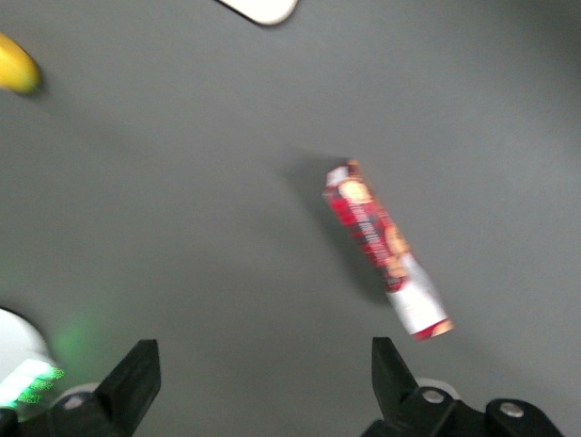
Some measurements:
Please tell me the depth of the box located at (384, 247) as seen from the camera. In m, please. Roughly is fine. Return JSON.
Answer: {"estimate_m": 0.43}
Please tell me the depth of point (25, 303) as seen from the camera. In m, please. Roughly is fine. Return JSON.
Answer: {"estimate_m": 0.57}
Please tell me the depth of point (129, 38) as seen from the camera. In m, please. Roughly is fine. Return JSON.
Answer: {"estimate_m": 0.44}
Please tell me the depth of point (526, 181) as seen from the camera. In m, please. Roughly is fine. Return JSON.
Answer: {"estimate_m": 0.46}
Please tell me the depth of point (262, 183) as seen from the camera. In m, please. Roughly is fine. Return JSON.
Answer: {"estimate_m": 0.48}
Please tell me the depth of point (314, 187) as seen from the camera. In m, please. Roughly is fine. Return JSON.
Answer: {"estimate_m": 0.48}
